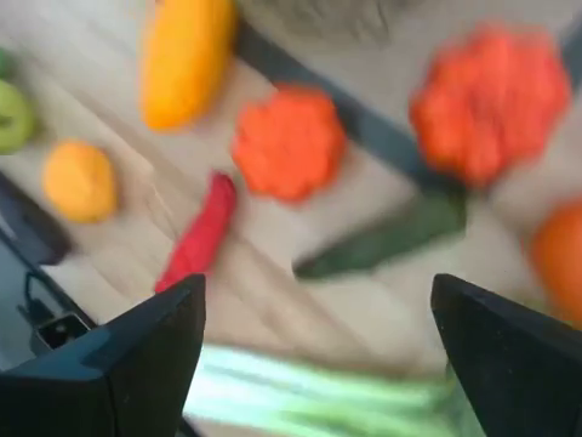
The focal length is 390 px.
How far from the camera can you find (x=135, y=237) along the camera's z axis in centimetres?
37.8

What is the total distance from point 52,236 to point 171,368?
38.9 centimetres

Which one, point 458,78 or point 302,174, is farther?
point 302,174

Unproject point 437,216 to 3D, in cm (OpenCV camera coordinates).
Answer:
(8.9, -0.1, 24.1)

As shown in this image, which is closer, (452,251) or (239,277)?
(452,251)

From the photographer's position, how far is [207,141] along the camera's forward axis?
1.077 feet

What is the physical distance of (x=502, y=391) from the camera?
7.9cm

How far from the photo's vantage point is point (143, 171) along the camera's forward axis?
1.183ft

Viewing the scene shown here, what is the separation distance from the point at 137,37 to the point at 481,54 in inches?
11.01

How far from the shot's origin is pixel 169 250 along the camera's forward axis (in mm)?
363

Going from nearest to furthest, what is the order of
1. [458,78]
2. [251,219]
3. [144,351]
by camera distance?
[144,351], [458,78], [251,219]

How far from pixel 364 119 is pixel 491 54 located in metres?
0.095

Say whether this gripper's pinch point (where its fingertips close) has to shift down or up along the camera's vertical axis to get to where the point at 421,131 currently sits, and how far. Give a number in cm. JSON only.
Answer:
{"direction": "up", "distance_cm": 6.7}

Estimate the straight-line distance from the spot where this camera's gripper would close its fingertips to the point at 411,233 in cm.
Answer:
15.5

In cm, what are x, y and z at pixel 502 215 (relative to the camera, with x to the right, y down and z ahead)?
(13.5, -0.2, 25.2)

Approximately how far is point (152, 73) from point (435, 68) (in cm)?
18.8

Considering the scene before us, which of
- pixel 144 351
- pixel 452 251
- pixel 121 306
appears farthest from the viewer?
pixel 121 306

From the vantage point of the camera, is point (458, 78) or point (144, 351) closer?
point (144, 351)

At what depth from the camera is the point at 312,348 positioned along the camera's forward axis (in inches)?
12.67

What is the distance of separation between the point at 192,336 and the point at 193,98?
0.748 ft

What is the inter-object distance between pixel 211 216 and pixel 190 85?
0.324ft

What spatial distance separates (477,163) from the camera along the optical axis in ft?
0.683

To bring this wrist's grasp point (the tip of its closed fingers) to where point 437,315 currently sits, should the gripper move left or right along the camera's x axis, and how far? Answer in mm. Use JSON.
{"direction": "right", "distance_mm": 30}

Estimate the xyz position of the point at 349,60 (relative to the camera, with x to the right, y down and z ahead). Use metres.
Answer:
(0.041, -0.109, 0.272)

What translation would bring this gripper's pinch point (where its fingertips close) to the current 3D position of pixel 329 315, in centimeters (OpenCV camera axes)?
(2.1, 5.7, 20.2)

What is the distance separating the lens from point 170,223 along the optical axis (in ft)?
1.176

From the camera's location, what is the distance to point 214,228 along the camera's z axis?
1.026 feet
